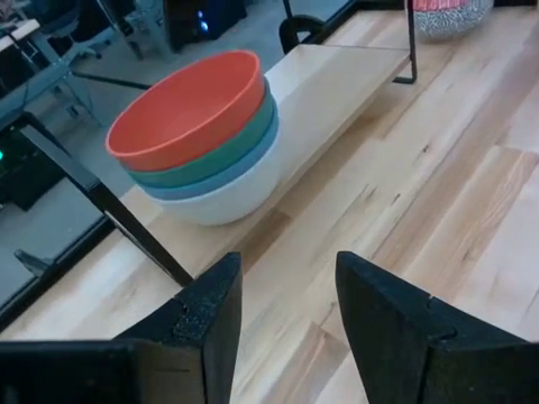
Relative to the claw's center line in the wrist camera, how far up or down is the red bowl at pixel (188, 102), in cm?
2.6 cm up.
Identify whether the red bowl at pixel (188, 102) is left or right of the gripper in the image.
Left.
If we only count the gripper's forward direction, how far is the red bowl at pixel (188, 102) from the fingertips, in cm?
32.6 cm.
